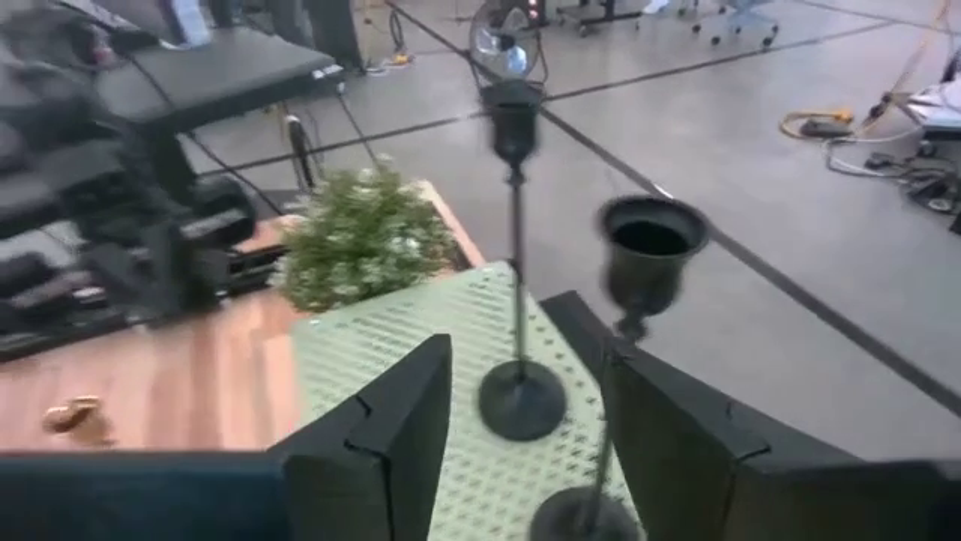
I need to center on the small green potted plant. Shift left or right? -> left
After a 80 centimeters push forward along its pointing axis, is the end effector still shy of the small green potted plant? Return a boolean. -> false
